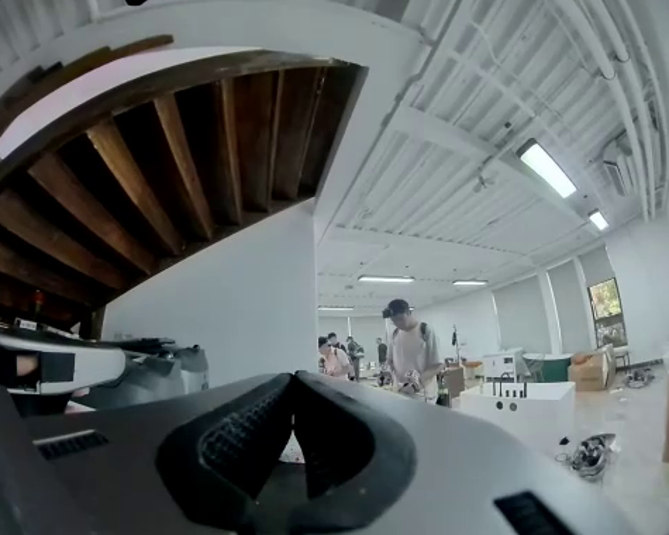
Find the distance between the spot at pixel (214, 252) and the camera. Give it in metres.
Roughly 1.7m from the viewpoint.
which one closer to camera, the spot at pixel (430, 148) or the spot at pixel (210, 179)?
the spot at pixel (210, 179)
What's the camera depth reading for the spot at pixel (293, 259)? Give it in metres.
Roughly 2.0m from the viewpoint.
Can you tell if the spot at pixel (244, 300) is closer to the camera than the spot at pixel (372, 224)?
yes
